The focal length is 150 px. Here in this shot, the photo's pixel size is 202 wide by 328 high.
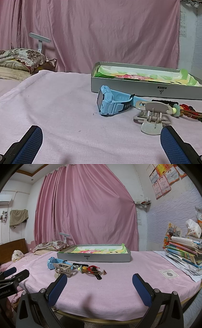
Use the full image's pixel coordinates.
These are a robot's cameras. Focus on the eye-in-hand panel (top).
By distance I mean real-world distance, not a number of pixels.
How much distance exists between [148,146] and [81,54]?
1323 mm

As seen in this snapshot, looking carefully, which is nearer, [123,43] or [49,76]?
[49,76]

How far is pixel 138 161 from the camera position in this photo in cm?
14.5

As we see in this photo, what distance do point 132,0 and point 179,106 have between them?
1.301 meters

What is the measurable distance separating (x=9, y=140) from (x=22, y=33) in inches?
58.12

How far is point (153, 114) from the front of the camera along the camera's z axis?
0.670ft

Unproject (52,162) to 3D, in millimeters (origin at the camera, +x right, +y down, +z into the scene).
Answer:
(-51, 85, 135)

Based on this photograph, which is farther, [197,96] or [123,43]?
[123,43]

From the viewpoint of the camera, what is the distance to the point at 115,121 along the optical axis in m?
0.229

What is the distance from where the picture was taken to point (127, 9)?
127.6 centimetres

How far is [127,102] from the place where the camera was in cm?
25.2

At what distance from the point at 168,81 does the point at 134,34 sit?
0.983 m

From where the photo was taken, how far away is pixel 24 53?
3.382ft

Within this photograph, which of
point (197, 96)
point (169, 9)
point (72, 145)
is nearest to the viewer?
point (72, 145)

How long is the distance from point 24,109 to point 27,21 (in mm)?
1398

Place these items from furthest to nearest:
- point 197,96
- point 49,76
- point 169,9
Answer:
point 169,9
point 49,76
point 197,96

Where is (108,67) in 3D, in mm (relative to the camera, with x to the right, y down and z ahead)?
(27, -54, 566)

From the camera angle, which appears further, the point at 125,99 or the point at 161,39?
the point at 161,39

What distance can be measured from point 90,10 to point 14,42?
838mm

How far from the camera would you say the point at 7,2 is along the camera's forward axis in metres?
1.205

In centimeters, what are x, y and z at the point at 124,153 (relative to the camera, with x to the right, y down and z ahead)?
(2.9, 8.4, 15.9)

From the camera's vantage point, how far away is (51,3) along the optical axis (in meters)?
1.242

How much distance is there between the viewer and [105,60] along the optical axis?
4.740 ft
